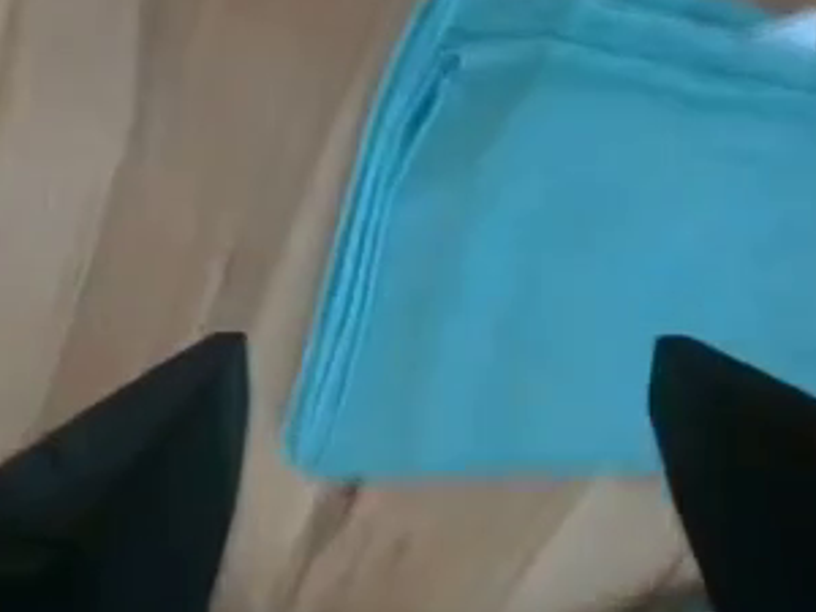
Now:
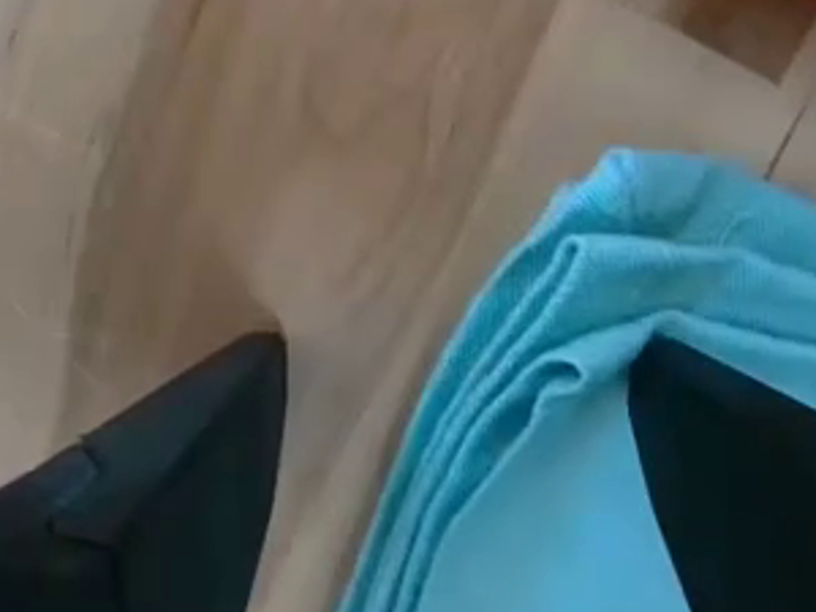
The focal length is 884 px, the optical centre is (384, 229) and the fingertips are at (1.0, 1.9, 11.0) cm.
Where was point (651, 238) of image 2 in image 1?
out of view
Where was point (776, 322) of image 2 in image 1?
[612, 41]
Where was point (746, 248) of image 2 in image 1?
out of view
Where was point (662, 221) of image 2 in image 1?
out of view
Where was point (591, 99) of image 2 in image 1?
out of view
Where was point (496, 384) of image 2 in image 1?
[429, 76]
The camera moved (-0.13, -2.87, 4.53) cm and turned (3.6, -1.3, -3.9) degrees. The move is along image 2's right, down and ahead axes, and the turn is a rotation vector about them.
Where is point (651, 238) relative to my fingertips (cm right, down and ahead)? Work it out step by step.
Match in image 1: out of view, so can't triangulate
Depth by eye ≈ 9.6 cm
Right of the camera = (x − centre x) × depth ÷ focal length = (651 − 384) × 9.6 ÷ 884 = 2.9 cm
Down from the camera = (y − centre y) × depth ÷ focal length = (238 − 229) × 9.6 ÷ 884 = 0.1 cm
From the fingertips = (right, down, depth) − fingertips = (2.9, 0.1, 9.6) − (1.0, 1.9, 11.0) = (1.9, -1.8, -1.4) cm
Between the fingers? no
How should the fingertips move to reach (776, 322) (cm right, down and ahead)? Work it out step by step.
Match in image 1: (612, 41)
Lens distortion: small
Corrected for the turn = (612, 41) rotated by (-3.6, 1.3, 3.9) degrees = (641, 114)
Disparity in y = 114 − 322 = -208 px
Pixels from centre = 114 − 229 = -115 px
Depth = (focal length × move down − pixels from centre × move ahead) ÷ disparity = (884 × (-2.87) − (-115) × 4.53) ÷ (-208) = (-2537.08 − (-520.95)) ÷ (-208) = -2016.13 ÷ (-208) = 9.7 cm
Right of the camera = (x − centre x) × depth ÷ focal length = (776 − 384) × 9.7 ÷ 884 = 4.3 cm
Down from the camera = (y − centre y) × depth ÷ focal length = (322 − 229) × 9.7 ÷ 884 = 1.0 cm
From the fingertips = (right, down, depth) − fingertips = (4.3, 1.0, 9.7) − (1.0, 1.9, 11.0) = (3.3, -0.9, -1.3) cm
Between the fingers? maybe
